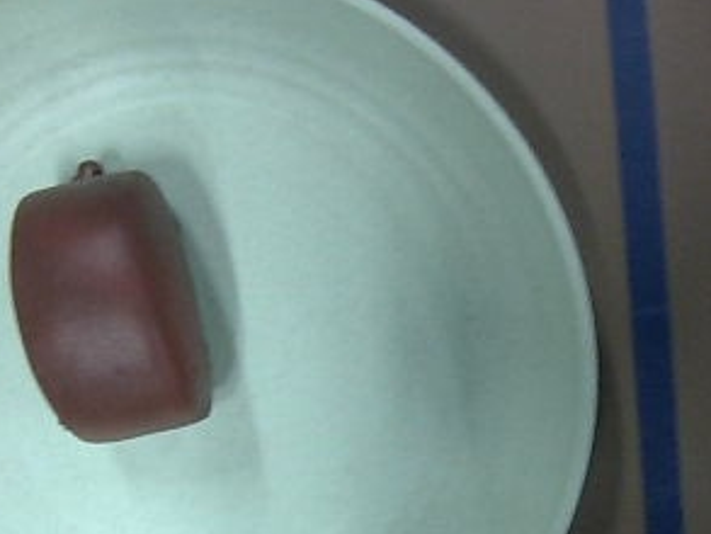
[request] What's the depth to the spot at (205,355) (centimeters)? Answer in JSON.
[reply] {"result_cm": 27.4}
[request] In this picture, how far from the camera is the spot at (37,496) (centimeters)? Answer in JSON.
[reply] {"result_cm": 29.6}
[request] Determine whether the spot at (549,345) is located at a distance greater than 15 cm from the camera. Answer in JSON.
[reply] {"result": true}
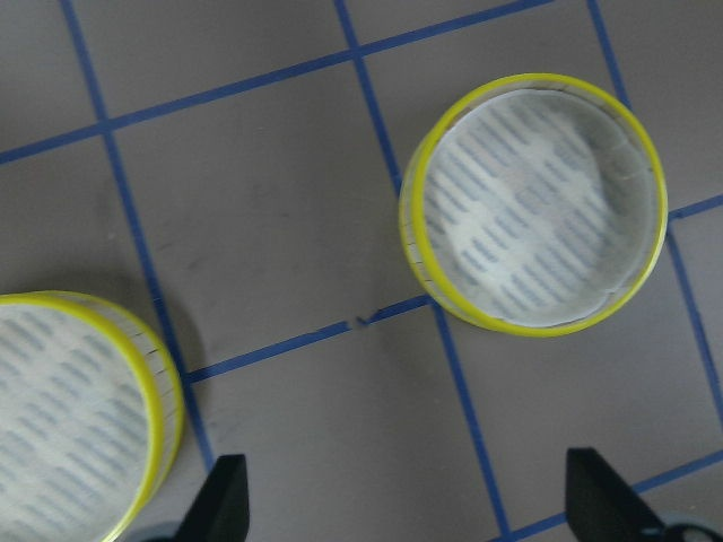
[request] What's the depth to the spot at (292,18) (centimeters)? Answer in JSON.
[reply] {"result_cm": 48.2}
[request] In this picture, how far from the camera is the spot at (358,128) (centimeters)? Answer in JSON.
[reply] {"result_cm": 48.7}
[request] Determine whether the spot at (393,233) is located at a distance greater than 100 cm from the camera. Answer in JSON.
[reply] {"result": false}
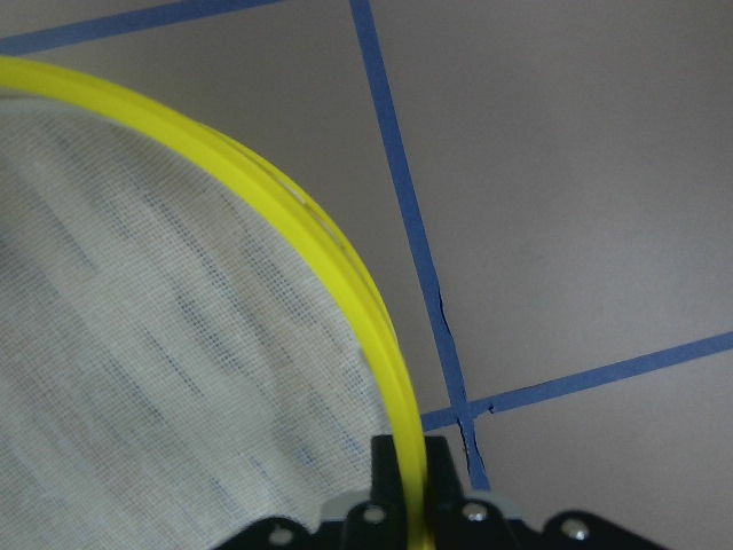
[request] What's the depth to the spot at (125,36) (centimeters)? Answer in JSON.
[reply] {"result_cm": 26.5}
[request] In this picture, how far from the camera is the spot at (150,387) (centimeters)? Answer in JSON.
[reply] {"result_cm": 16.5}
[request] Determine whether the spot at (318,156) is located at a distance greater than 20 cm from the camera. Answer in JSON.
[reply] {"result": true}
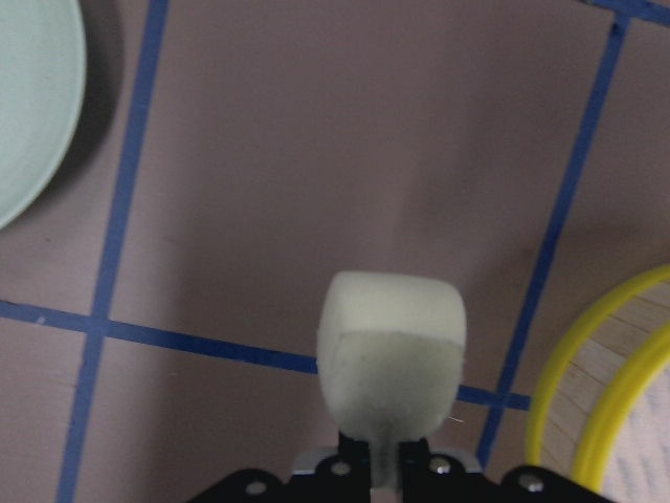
[request] What's the depth to the spot at (236,135) (centimeters)? Answer in JSON.
[reply] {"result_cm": 25.8}
[request] In this picture, how far from the camera is the spot at (98,195) (centimeters)? Answer in JSON.
[reply] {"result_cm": 25.5}
[request] Determine whether the spot at (207,191) is located at a distance greater than 10 cm from the camera. Answer in JSON.
[reply] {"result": true}
